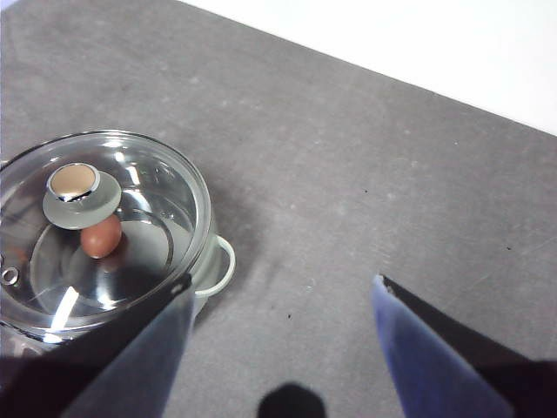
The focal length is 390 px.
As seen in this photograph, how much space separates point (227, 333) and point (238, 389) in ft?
0.21

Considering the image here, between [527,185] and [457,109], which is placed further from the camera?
[457,109]

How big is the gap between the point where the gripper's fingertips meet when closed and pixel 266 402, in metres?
0.37

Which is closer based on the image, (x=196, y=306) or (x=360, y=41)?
(x=196, y=306)

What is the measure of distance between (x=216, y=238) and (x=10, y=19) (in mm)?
703

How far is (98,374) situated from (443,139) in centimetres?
70.4

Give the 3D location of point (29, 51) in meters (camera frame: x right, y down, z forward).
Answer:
(-0.469, -0.285, 0.718)

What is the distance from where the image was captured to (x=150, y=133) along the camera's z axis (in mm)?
640

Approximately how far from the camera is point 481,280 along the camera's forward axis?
0.55m

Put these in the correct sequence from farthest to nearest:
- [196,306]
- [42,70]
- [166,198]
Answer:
[42,70], [166,198], [196,306]

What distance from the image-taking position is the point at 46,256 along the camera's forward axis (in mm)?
465

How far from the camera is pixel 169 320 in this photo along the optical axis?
10.3 centimetres

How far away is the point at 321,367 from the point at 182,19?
716mm

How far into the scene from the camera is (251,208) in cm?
58.3

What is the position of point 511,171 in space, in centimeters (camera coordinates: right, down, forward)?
(37.8, -6.0, 66.1)

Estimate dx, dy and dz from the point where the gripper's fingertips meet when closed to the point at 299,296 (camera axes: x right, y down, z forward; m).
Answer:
(0.019, 0.091, 0.383)

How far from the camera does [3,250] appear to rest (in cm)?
42.2

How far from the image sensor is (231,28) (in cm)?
80.9

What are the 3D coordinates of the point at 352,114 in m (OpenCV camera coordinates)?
(0.121, -0.167, 0.704)

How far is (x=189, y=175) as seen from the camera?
44.1cm

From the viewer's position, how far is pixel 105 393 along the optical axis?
2.98 inches

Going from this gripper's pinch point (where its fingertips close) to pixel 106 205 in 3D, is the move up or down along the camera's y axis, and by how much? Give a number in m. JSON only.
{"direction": "up", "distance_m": 0.028}

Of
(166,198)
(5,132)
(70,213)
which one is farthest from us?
(5,132)

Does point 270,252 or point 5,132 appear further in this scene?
point 5,132

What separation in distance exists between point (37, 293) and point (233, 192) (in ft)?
0.91

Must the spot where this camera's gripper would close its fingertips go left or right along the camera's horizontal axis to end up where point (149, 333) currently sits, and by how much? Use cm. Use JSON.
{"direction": "left", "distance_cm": 3.2}

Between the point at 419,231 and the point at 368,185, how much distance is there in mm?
106
